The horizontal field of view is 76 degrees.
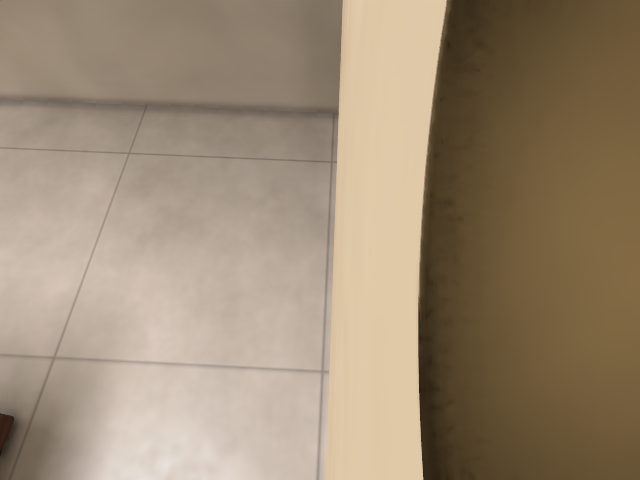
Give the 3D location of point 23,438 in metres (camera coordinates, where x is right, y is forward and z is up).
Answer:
(-0.601, 0.837, -0.403)

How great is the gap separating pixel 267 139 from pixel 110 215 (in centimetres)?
48.9

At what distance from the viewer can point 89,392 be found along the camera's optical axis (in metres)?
0.882

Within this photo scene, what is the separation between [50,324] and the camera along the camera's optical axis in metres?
0.955

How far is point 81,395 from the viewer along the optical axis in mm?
879

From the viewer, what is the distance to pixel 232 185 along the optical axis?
3.805 ft

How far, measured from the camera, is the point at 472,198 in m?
0.156

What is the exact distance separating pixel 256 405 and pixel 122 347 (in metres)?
0.334

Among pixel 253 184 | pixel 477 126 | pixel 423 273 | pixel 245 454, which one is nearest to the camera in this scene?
pixel 477 126

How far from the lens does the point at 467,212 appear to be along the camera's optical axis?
16.1cm

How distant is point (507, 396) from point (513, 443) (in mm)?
12

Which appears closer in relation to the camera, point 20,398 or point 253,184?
point 20,398

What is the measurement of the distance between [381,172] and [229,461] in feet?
3.020

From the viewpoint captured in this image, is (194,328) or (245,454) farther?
(194,328)

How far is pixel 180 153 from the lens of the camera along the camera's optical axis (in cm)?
121.7

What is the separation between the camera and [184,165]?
1.194m

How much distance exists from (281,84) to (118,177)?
54.0 centimetres

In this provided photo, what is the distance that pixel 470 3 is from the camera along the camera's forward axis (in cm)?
16.9

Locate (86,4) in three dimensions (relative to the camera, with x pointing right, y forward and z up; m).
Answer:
(-0.586, 1.036, 0.591)

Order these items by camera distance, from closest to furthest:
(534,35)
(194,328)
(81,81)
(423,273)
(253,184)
(534,35)
(423,273)
(194,328)
(253,184)
(81,81)

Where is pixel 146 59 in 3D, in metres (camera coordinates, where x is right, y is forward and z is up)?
(-0.491, 1.167, 0.511)

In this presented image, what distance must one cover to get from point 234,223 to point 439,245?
0.943m
